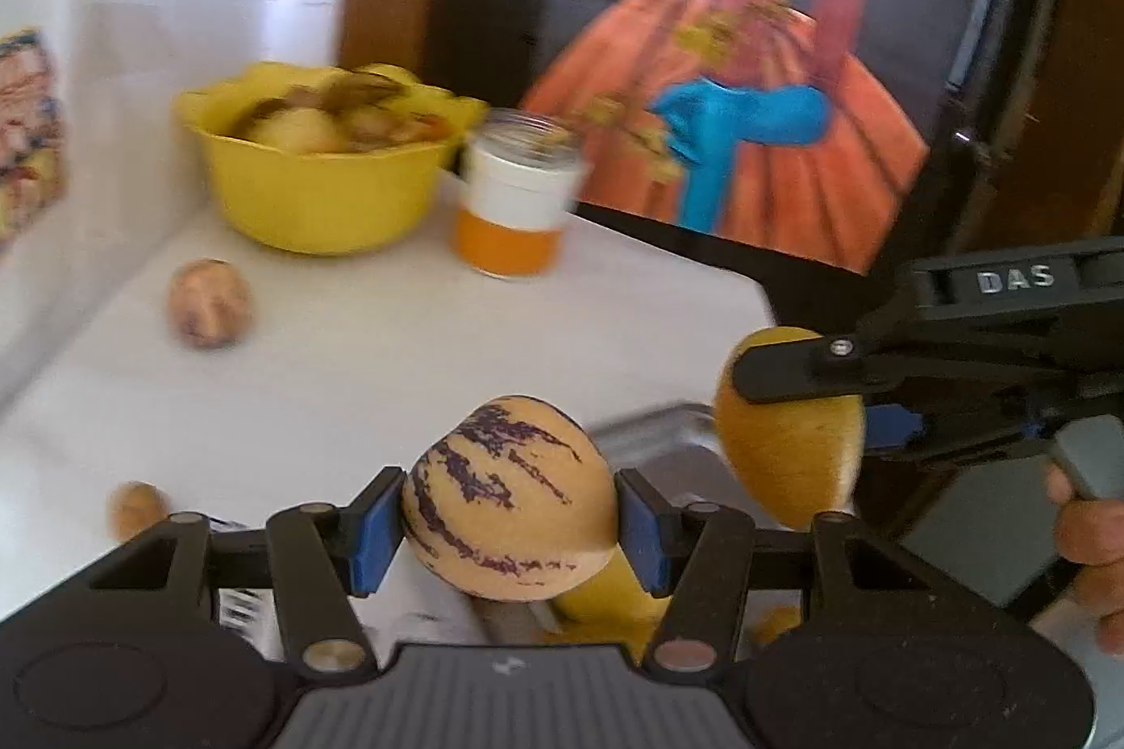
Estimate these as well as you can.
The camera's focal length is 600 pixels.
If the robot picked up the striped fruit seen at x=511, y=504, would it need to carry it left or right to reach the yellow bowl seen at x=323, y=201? left
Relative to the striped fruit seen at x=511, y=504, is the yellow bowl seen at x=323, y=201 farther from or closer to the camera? farther
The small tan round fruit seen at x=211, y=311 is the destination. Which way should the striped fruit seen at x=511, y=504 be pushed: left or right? left
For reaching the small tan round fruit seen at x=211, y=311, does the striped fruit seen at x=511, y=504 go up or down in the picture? up
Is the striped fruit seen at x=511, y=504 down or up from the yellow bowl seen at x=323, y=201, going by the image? down
